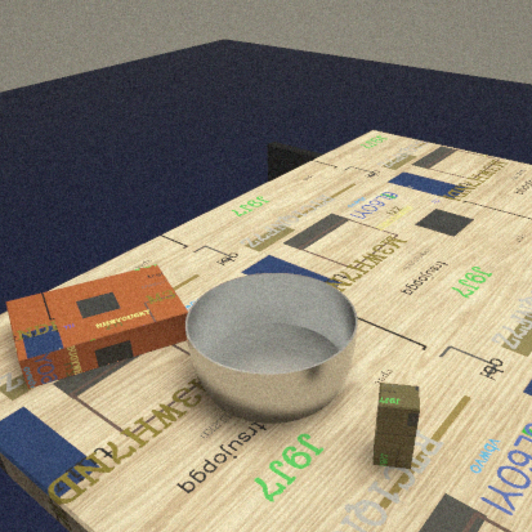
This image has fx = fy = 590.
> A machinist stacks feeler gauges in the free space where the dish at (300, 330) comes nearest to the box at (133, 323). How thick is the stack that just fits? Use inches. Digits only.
0.8
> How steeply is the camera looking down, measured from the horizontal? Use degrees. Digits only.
31
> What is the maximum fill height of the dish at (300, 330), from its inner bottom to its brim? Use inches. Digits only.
1.8
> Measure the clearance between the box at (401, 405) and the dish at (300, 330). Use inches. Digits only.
1.4
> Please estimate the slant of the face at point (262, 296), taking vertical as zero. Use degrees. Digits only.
6
